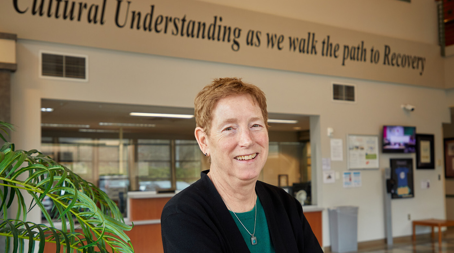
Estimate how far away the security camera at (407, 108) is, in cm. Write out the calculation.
Opposite edges: (400, 105), (414, 109)
Actual size ≈ 28.0 cm
Size in the image = √((414 − 400)² + (109 − 105)²) = 15 px
Focal length ≈ 390 px
Distance from the camera = focal length × actual size ÷ size in the image = 390 × 28.0 ÷ 15 = 728.0 cm
